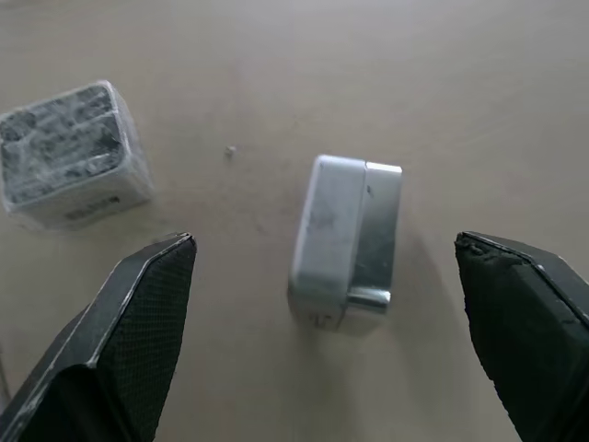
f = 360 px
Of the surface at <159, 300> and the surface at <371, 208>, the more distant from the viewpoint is the surface at <371, 208>.
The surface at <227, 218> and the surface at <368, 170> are 5.3 centimetres apart.
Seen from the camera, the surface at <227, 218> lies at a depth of 12.8 centimetres.
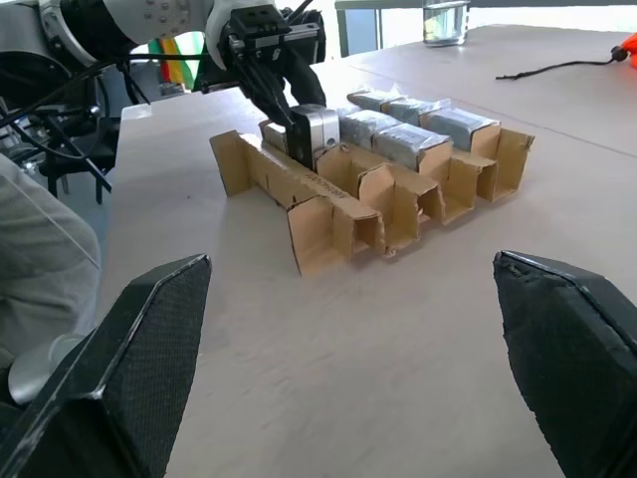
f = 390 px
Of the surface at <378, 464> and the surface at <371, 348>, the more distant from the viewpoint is the surface at <371, 348>.
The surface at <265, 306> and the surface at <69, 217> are 84.8 centimetres apart.
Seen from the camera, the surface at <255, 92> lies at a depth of 28.2 centimetres.
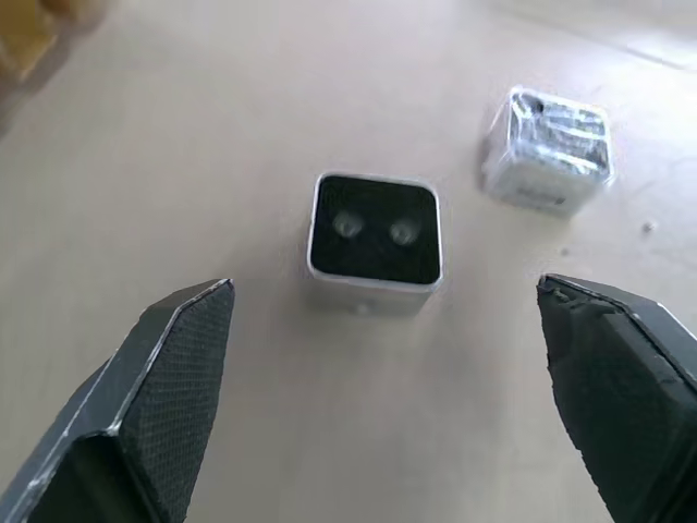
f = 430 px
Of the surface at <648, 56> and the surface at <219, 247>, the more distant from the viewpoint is the surface at <648, 56>.
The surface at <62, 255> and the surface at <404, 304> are 10.9 centimetres apart.
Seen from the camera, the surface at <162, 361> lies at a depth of 6.5 centimetres.
